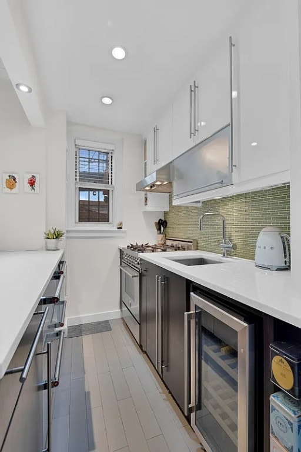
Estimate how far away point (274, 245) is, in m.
1.24
